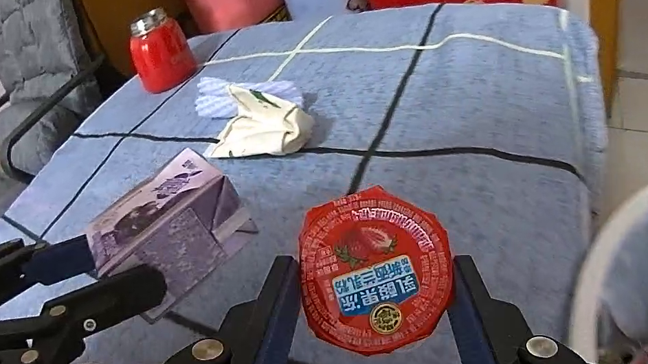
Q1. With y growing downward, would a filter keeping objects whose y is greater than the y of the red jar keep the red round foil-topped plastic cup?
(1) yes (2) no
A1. (1)

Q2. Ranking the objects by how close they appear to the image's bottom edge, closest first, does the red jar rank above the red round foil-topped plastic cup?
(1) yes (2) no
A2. (2)

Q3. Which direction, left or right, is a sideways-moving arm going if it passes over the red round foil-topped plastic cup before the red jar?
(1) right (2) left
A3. (2)

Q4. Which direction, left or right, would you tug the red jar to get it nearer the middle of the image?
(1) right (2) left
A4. (1)

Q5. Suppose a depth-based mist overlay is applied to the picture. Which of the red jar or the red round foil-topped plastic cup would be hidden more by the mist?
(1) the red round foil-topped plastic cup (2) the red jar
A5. (2)

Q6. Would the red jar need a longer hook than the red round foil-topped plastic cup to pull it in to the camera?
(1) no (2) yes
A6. (2)

